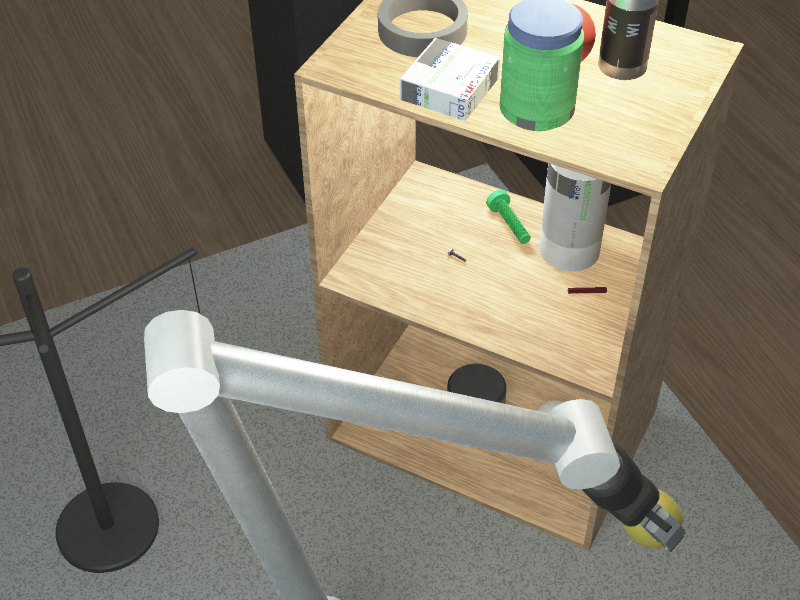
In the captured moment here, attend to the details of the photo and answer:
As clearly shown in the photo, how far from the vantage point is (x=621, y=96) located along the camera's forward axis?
123.9 cm

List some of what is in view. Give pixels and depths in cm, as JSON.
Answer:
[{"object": "box", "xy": [449, 79], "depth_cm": 121.6}]

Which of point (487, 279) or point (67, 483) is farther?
point (67, 483)

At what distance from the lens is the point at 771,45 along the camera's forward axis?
3.480m

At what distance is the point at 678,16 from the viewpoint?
2844 millimetres

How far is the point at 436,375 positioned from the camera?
180.5 cm

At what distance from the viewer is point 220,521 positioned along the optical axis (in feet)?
5.407

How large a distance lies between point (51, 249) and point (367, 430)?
147.8 cm

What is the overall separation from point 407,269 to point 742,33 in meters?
2.348

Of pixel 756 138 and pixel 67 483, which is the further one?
pixel 756 138

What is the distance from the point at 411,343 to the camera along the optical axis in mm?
1847

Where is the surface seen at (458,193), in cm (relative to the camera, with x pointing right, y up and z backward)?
(7.7, 14.0, -160.8)

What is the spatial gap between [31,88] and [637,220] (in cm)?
168.9

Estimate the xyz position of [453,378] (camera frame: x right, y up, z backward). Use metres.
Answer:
(0.077, -0.113, -1.756)

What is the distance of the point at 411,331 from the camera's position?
1864mm

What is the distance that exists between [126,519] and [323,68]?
0.706 m

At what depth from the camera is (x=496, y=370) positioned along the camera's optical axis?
176.9cm
